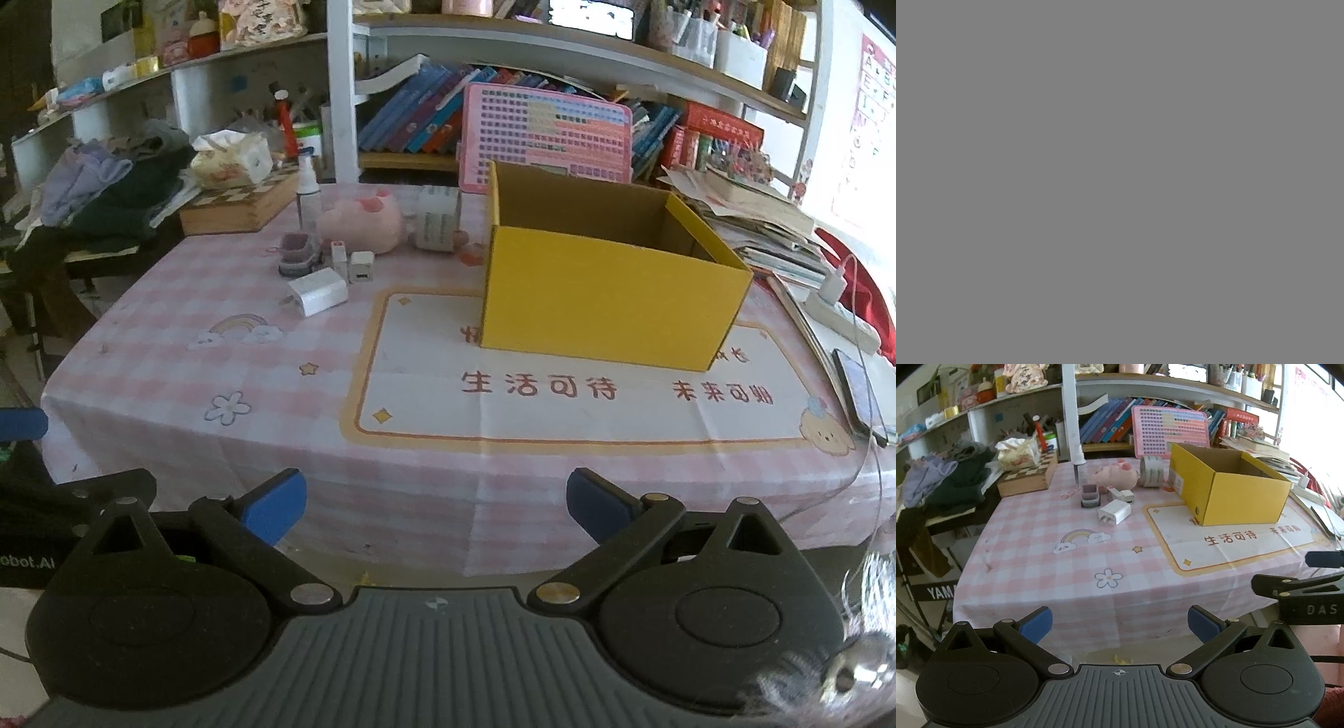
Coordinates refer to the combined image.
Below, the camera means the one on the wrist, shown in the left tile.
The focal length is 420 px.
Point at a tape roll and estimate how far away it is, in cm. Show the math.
Pixel: (440, 219)
Endpoints: (416, 216), (458, 221)
Span in the image = √((458 − 416)² + (221 − 216)²) = 42 px
Real span ≈ 4.8 cm
Distance = focal length × real span / span in the image = 420 × 4.8 / 42 = 48.0 cm
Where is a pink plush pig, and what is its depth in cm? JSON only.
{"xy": [363, 225], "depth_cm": 45.5}
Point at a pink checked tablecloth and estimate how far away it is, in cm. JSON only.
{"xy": [185, 381], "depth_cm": 33.1}
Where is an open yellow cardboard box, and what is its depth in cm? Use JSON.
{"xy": [605, 298], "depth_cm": 32.2}
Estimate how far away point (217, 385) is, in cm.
32.9
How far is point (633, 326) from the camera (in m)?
0.337
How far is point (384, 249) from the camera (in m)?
0.483
